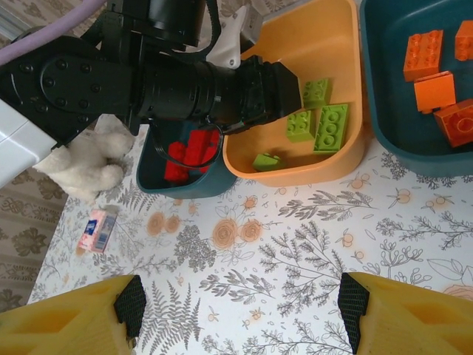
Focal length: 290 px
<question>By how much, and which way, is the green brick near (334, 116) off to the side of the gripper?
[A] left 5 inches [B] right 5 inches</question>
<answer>B</answer>
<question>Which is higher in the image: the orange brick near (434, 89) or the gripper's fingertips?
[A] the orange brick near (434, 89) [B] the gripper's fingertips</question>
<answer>A</answer>
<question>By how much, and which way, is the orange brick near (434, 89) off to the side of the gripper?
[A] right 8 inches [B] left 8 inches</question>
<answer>A</answer>
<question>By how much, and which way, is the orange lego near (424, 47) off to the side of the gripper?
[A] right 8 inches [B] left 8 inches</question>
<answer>A</answer>
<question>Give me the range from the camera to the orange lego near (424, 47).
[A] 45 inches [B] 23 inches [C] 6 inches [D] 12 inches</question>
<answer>D</answer>
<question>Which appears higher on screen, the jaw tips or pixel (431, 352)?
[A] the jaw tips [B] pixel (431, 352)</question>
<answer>A</answer>
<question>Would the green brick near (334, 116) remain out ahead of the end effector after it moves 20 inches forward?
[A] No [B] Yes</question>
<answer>A</answer>
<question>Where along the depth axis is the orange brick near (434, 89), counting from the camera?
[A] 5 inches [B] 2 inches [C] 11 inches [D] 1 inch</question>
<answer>C</answer>
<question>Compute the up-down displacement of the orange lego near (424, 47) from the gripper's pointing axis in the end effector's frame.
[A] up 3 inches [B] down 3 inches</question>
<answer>A</answer>
